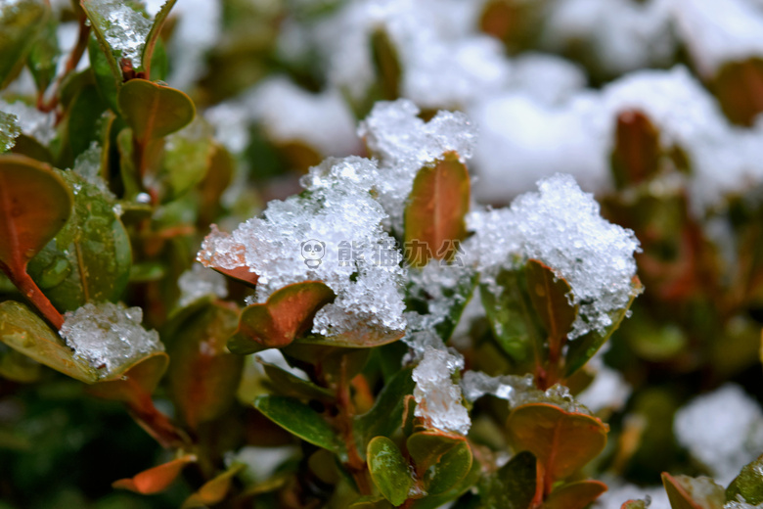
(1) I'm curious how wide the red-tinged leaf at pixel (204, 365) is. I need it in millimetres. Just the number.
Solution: 10
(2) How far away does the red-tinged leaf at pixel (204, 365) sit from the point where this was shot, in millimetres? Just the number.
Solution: 127
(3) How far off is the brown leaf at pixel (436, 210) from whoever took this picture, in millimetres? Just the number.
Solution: 121
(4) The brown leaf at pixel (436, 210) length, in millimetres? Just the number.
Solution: 16
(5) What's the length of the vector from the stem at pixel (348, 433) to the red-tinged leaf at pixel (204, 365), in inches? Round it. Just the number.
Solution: 1
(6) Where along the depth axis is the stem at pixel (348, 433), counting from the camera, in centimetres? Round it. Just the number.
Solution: 12
